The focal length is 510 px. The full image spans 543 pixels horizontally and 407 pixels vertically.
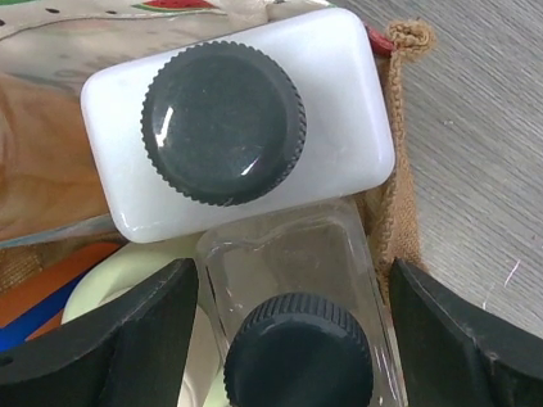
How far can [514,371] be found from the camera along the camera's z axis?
0.065 metres

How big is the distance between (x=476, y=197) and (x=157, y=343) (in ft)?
0.742

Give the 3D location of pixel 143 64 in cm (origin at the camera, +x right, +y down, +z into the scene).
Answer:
(-3.1, -3.4, 12.6)

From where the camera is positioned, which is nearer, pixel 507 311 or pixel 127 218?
pixel 127 218

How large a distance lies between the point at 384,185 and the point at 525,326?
0.219 m

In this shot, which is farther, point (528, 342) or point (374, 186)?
point (374, 186)

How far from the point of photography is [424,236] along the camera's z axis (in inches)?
11.43

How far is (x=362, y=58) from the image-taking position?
12.2 cm

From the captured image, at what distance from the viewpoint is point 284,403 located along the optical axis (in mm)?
115

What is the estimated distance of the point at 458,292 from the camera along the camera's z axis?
0.295m

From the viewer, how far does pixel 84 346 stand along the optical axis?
86mm

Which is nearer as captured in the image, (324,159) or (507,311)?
(324,159)

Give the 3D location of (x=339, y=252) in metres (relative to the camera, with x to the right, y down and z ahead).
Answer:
(0.019, 0.013, 0.136)

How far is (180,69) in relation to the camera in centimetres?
10.8

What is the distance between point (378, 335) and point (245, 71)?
0.078m

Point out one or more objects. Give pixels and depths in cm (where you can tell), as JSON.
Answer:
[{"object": "white squarish bottle", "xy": [338, 90], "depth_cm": 12.3}, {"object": "clear bottle", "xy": [301, 375]}]

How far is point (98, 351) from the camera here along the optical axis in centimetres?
8.4

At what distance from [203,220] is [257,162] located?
1.14 inches
